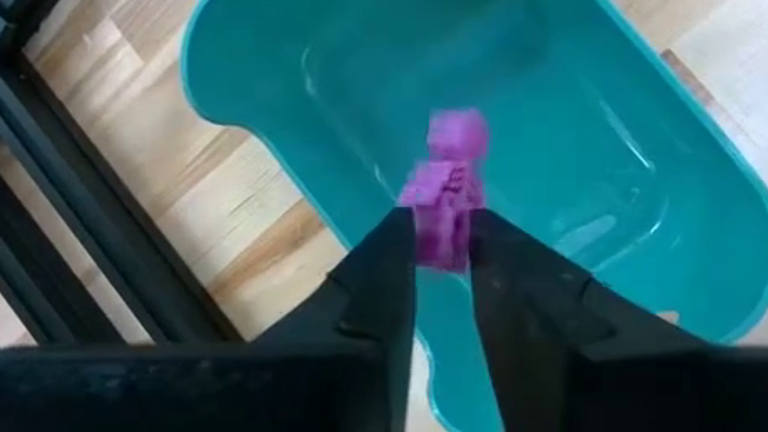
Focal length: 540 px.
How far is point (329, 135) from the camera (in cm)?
20.0
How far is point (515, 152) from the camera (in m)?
0.190
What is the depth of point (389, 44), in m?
0.197
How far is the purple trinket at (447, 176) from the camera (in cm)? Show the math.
Physical size ≈ 3.3 cm
Endpoints: (423, 266), (466, 110)
Size in the image = √((466 - 423)² + (266 - 110)²) = 162 px
Depth = focal length · physical size / size in the image = 540 · 3.3 / 162 = 11.0 cm
